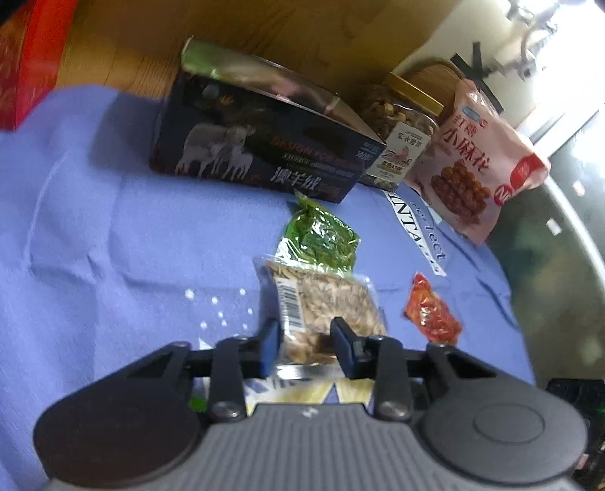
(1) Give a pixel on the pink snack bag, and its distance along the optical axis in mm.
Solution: <477, 170>, 384 mm
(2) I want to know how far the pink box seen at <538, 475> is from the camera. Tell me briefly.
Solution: I'd need a view that shows the pink box, and this one doesn't.
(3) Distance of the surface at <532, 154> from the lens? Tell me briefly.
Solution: The surface at <532, 154> sits about 351 mm away.
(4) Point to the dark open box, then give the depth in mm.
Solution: <265, 151>, 206 mm
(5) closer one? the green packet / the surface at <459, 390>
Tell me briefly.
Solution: That would be the surface at <459, 390>.
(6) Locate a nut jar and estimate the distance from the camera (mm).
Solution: <401, 125>, 304 mm
